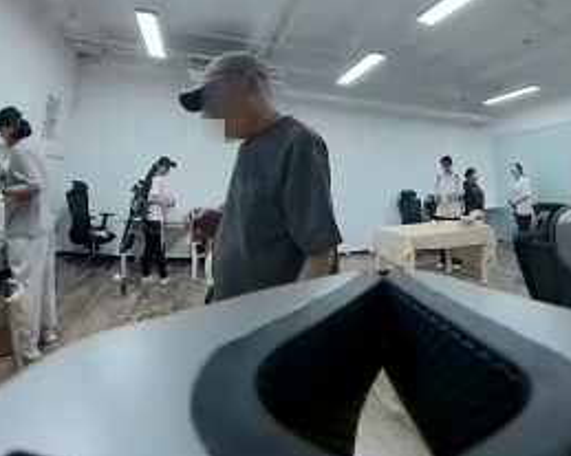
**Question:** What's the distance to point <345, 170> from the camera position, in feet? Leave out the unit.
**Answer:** 18.3

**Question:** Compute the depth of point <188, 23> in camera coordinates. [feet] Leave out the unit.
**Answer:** 12.5

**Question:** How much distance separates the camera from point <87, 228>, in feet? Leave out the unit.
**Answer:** 14.7

